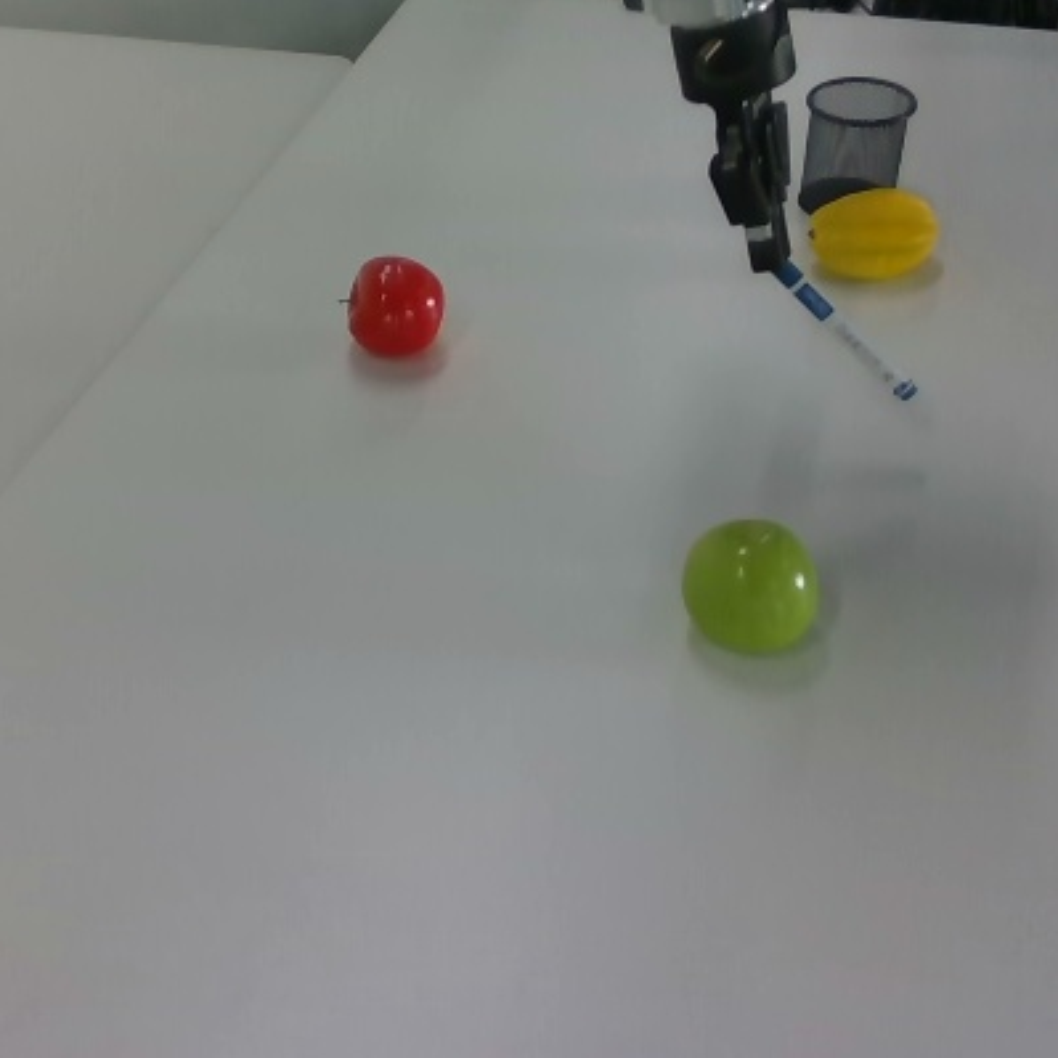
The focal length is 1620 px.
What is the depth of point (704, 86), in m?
1.047
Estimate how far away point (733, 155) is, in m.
1.041
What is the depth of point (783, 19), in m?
1.036
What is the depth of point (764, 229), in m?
1.088
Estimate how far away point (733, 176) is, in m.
1.038
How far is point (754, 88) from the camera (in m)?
1.036
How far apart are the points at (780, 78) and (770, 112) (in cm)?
4.5
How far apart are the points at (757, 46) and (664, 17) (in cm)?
6.2
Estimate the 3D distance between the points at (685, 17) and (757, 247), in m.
0.169
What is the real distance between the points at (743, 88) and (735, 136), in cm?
3.1
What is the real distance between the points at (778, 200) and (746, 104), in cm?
8.9
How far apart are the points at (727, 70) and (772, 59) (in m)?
0.029
